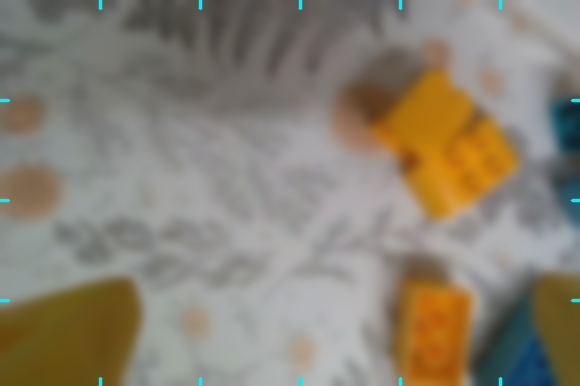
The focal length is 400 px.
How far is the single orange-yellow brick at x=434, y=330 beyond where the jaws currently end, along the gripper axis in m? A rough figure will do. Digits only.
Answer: 0.07
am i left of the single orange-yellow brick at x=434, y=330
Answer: Yes
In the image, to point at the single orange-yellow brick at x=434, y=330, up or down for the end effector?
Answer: down
